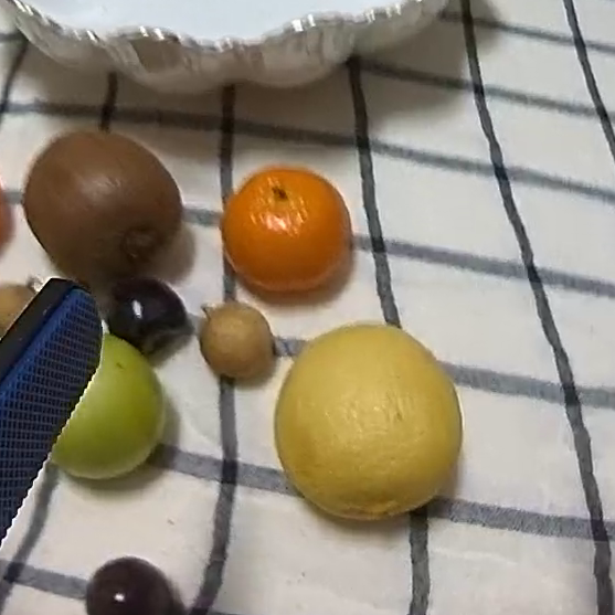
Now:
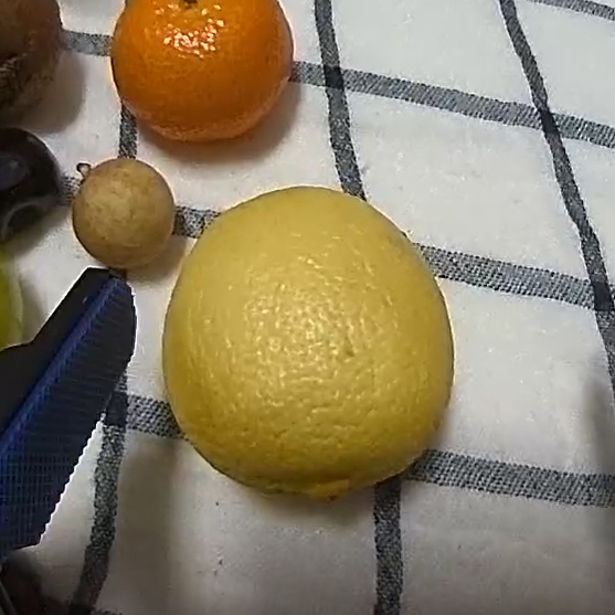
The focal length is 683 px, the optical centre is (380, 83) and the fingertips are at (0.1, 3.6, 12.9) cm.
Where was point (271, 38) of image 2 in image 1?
[337, 220]
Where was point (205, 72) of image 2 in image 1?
[294, 245]
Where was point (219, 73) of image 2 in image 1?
[303, 245]
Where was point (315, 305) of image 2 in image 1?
[376, 389]
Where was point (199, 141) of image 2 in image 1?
[285, 291]
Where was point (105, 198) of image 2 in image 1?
[229, 329]
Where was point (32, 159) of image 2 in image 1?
[167, 302]
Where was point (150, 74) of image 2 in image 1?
[255, 246]
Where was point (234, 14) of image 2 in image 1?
[314, 206]
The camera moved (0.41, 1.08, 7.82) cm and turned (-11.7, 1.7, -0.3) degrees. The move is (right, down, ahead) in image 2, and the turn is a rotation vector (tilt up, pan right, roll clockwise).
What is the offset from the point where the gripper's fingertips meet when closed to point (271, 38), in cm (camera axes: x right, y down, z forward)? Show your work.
Same point in image 1: (337, 220)
Lens distortion: small
With the camera's turn undone = (337, 220) rotated by (11.7, -1.7, 0.3) degrees = (317, 79)
Shift in x = 317 − 271 = 46 px
Pixels from centre = 317 − 380 = -63 px
Depth = (focal length × move right − pixels from centre × move ahead) ÷ shift = (683 × 0.41 − (-63) × 7.82) ÷ 46 = (280.03 − (-492.66)) ÷ 46 = 772.69 ÷ 46 = 16.8 cm
Right of the camera = (x − centre x) × depth ÷ focal length = (271 − 380) × 16.8 ÷ 683 = -2.7 cm
Down from the camera = (y − centre y) × depth ÷ focal length = (38 − 83) × 16.8 ÷ 683 = -1.1 cm
From the fingertips = (right, down, depth) − fingertips = (-2.7, -1.1, 16.8) − (0.1, 3.6, 12.9) = (-2.8, -4.7, 3.9) cm
Between the fingers? no
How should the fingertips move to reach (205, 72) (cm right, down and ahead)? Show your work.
Same point in image 1: (294, 245)
Lens distortion: small
With the camera's turn undone = (294, 245) rotated by (11.7, -1.7, 0.3) degrees = (275, 102)
Shift in x = 275 − 205 = 70 px
Pixels from centre = 275 − 380 = -105 px
Depth = (focal length × move right − pixels from centre × move ahead) ÷ shift = (683 × 0.41 − (-105) × 7.82) ÷ 70 = (280.03 − (-821.1)) ÷ 70 = 1101.13 ÷ 70 = 15.7 cm
Right of the camera = (x − centre x) × depth ÷ focal length = (205 − 380) × 15.7 ÷ 683 = -4.0 cm
Down from the camera = (y − centre y) × depth ÷ focal length = (72 − 83) × 15.7 ÷ 683 = -0.3 cm
From the fingertips = (right, down, depth) − fingertips = (-4.0, -0.3, 15.7) − (0.1, 3.6, 12.9) = (-4.1, -3.9, 2.8) cm
Between the fingers? no
